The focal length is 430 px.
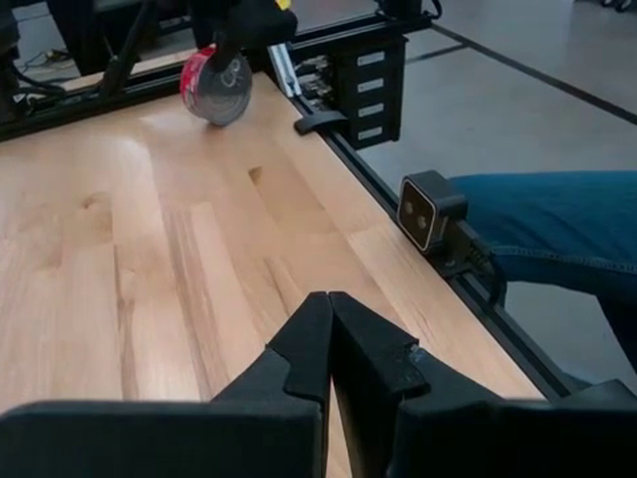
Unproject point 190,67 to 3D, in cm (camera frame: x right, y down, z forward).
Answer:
(-14.6, -19.5, 47.9)

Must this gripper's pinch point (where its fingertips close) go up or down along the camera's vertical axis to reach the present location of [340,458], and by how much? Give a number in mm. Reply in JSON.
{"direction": "down", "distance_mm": 98}

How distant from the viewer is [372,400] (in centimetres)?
7.0

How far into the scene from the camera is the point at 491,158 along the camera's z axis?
1879 mm

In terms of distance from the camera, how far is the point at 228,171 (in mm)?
448

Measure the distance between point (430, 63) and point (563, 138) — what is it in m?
1.043

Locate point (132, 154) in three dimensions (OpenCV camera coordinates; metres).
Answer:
(-0.221, -0.100, 0.493)

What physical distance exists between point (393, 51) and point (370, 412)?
72.1 cm

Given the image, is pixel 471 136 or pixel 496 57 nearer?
pixel 471 136

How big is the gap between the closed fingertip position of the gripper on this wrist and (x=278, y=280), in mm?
222

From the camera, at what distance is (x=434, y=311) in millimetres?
297

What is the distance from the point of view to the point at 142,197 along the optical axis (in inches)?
16.85

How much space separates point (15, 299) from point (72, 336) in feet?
0.260

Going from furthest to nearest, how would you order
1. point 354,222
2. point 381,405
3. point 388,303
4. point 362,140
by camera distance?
point 362,140 → point 354,222 → point 388,303 → point 381,405

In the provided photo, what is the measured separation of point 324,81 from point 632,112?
1987 mm

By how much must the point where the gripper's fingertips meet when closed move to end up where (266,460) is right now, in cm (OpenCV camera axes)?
(-0.6, -0.1, -7.4)

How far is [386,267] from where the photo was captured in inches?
12.98

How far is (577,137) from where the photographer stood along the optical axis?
1.945 metres

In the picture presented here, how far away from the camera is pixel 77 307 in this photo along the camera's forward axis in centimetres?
32.4

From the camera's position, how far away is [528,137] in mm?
1979

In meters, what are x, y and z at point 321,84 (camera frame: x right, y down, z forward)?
(0.004, -0.256, 0.717)

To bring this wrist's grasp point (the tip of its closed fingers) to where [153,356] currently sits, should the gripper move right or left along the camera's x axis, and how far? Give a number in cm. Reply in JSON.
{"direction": "left", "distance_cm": 11.5}

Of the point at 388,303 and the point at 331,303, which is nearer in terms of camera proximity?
the point at 331,303

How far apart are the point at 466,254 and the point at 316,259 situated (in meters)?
0.111

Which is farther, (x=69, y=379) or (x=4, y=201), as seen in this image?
(x=4, y=201)

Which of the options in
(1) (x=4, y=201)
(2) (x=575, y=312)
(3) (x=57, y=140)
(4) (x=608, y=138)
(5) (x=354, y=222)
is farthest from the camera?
(4) (x=608, y=138)

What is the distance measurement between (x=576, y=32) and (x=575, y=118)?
1.169 m
